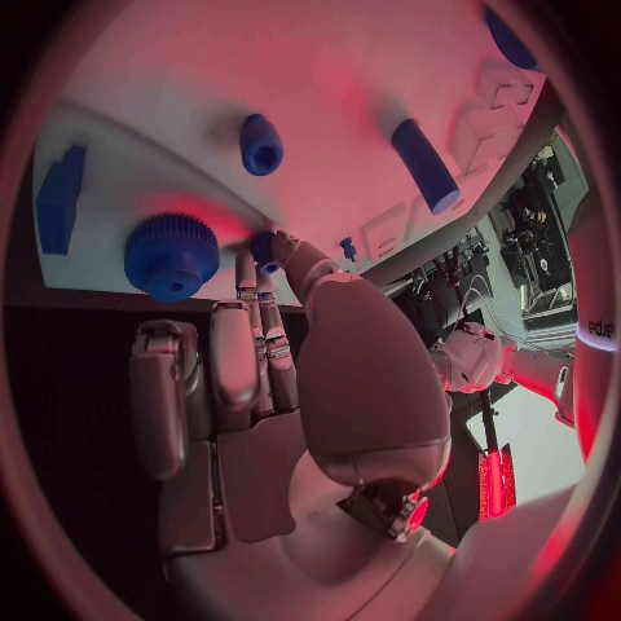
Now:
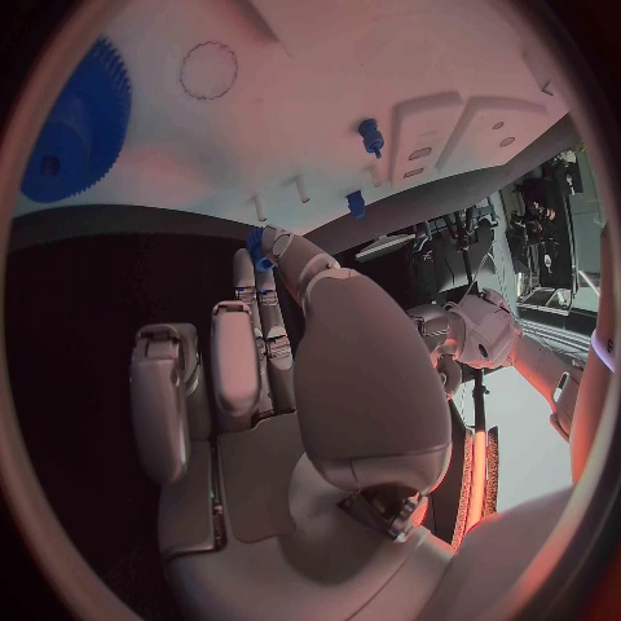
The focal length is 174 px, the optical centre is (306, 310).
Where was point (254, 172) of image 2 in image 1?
[275, 278]
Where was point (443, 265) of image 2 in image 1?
[441, 303]
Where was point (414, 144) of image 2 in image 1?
[379, 240]
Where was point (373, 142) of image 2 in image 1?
[348, 253]
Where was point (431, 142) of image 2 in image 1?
[392, 234]
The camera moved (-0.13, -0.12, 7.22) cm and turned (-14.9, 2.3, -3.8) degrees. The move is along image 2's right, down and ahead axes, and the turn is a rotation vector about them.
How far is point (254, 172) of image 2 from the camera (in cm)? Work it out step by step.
Match in image 1: (275, 278)
Lens distortion: too large to triangulate
Depth ≈ 10.7 cm
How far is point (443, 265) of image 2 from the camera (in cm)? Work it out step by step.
Match in image 1: (441, 303)
Lens distortion: too large to triangulate
Depth ≈ 113.1 cm
